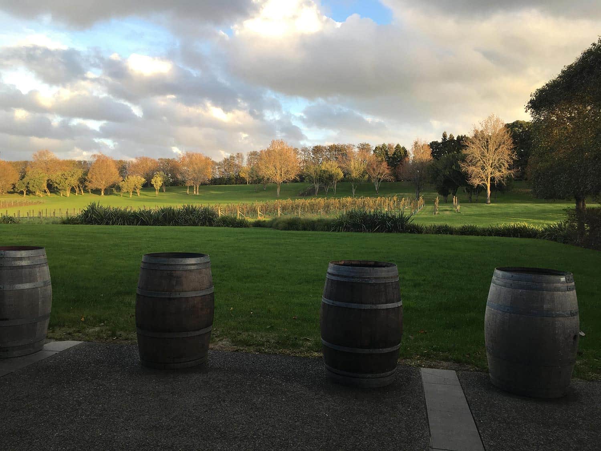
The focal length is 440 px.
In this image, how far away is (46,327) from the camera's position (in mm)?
5102

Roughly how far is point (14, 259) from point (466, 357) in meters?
5.27

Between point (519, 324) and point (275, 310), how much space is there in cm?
413

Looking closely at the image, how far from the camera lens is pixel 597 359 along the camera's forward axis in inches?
204

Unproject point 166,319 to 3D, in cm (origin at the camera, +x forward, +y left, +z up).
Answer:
(448, 139, -97)

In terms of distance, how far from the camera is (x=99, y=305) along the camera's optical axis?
7.51 meters

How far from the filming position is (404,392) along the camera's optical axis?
4.11 metres

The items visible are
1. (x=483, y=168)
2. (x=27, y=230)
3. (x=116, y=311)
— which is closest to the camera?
(x=116, y=311)

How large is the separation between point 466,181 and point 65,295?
60593 millimetres

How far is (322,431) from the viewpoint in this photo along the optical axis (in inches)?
132

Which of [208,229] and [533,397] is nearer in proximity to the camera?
[533,397]

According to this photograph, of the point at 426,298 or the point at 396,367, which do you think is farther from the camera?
the point at 426,298

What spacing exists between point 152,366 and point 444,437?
9.64 ft

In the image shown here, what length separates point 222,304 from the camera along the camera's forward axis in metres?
7.69

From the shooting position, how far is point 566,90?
2191 centimetres

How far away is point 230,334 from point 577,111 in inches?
897

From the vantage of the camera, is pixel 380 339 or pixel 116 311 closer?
pixel 380 339

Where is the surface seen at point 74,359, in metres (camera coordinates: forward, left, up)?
(4.82, 2.50, -1.49)

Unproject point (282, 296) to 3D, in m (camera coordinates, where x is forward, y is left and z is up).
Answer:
(8.48, 0.36, -1.37)

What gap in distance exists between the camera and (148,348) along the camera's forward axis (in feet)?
14.9

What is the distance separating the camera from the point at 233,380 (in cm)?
432

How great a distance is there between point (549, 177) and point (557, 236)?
5814 millimetres

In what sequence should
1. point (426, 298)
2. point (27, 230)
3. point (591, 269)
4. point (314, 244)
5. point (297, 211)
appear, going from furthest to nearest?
point (297, 211) > point (27, 230) > point (314, 244) > point (591, 269) > point (426, 298)
